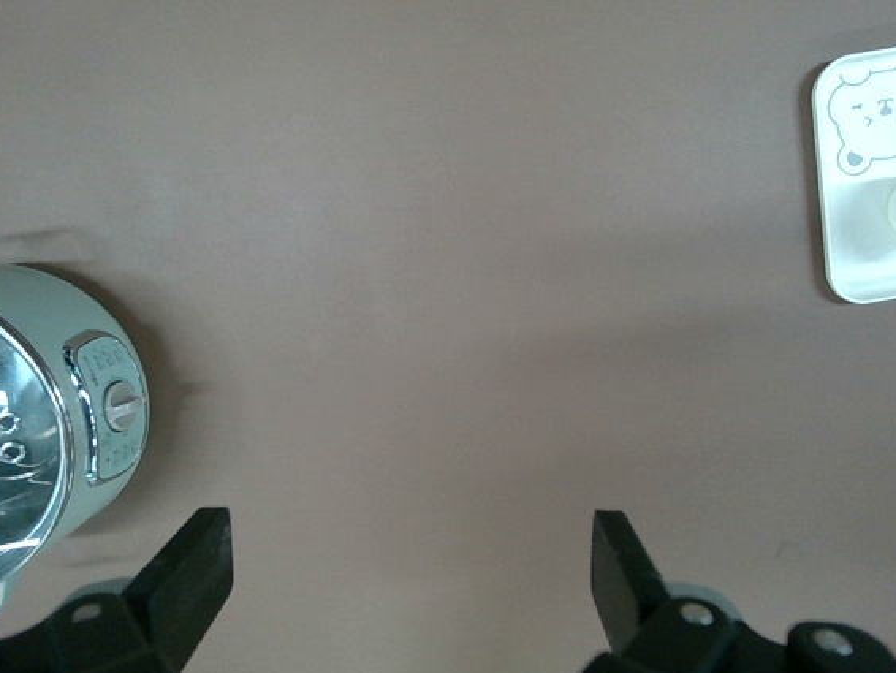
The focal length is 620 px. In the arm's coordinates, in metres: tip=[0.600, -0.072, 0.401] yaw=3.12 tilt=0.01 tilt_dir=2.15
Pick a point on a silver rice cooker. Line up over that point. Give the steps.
Silver rice cooker: at (18, 417)
Spot straight below the gripper: (436, 335)
Offset right in the picture ≈ -0.318 m
Offset up in the picture ≈ -0.043 m
Picture right, in the arm's axes = (cos(yaw), sin(yaw)) = (cos(3.12), sin(3.12)) = (-1.000, 0.022)
Picture up, in the arm's axes = (-sin(yaw), cos(yaw)) = (-0.022, -1.000)
Move = offset right · picture right + offset up · picture up = -0.318 · (-1.000, 0.022) + (-0.043) · (-0.022, -1.000) = (0.319, 0.036) m
Goal = tip + move = (0.600, -0.072) + (0.319, 0.036) = (0.919, -0.036) m
Length of the move = √(0.319² + 0.036²) = 0.321 m
Lined up to begin with (within 0.02 m)? 0.321 ≥ 0.02, so no
